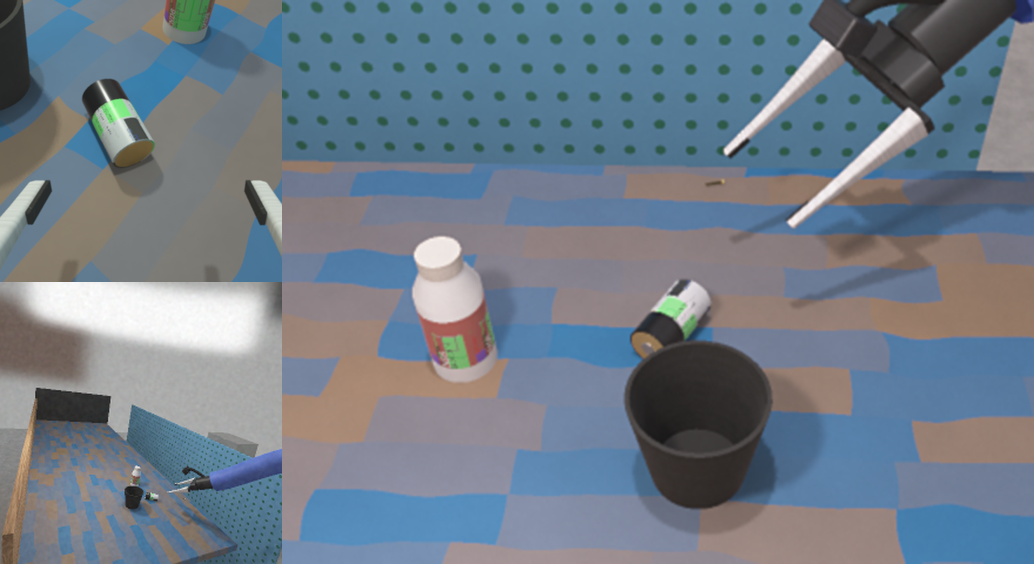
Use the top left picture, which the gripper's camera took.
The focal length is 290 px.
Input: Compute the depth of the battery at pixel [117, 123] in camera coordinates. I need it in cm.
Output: 20.3 centimetres
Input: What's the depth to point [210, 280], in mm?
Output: 182 millimetres
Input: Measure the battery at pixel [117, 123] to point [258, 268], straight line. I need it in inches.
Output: 5.2 inches
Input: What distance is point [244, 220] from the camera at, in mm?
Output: 203 millimetres
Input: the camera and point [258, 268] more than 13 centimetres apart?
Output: yes
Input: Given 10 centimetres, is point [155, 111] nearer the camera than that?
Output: no
